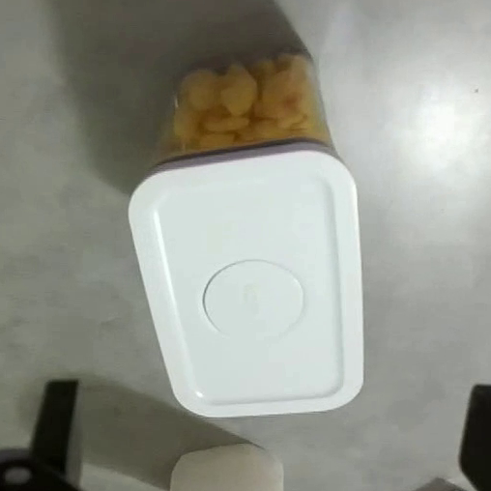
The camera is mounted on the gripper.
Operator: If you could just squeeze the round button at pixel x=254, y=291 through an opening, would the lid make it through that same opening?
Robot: No
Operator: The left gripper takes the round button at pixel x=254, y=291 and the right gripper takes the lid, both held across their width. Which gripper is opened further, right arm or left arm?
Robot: Right arm
